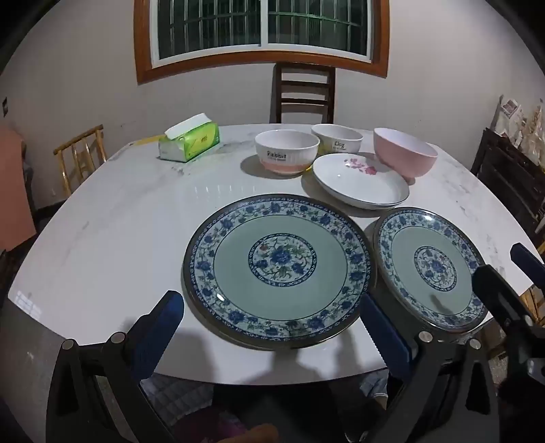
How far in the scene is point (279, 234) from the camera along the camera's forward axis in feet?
0.815

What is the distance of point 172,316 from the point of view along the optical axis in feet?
0.295

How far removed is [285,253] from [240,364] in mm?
125

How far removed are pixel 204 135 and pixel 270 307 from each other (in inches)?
16.73

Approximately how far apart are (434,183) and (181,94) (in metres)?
1.273

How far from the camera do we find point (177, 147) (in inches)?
15.97

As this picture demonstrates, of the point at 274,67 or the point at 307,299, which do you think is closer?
the point at 307,299

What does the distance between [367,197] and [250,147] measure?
0.990 ft

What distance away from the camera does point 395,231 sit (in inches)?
9.60

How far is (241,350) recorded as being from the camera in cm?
15.6

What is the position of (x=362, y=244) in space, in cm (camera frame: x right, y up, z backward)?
(10.1, -1.4, -21.7)

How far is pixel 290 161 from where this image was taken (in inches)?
12.67

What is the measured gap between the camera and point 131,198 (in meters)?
0.333

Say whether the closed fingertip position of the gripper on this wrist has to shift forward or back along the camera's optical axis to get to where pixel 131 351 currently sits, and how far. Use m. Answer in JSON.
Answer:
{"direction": "back", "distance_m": 0.076}

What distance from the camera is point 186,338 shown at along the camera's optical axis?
16.1cm

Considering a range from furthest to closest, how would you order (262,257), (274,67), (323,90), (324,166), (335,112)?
(335,112)
(323,90)
(274,67)
(324,166)
(262,257)

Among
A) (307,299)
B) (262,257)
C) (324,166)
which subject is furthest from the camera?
(324,166)

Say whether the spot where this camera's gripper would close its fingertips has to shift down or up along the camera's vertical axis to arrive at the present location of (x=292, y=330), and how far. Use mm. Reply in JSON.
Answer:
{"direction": "down", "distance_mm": 46}

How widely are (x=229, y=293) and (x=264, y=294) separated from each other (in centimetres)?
3.3

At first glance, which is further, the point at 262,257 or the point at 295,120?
the point at 295,120

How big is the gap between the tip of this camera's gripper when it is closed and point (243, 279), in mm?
78

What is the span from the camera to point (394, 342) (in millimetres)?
64

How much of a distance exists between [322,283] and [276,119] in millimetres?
1121

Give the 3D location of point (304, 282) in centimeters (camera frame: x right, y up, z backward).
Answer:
(3.2, -5.0, -20.1)

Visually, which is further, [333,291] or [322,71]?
[322,71]

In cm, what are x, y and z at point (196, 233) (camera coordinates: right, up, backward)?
(-8.5, -0.2, -22.8)

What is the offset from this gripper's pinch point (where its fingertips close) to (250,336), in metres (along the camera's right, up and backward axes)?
(-0.016, -0.048, -0.020)
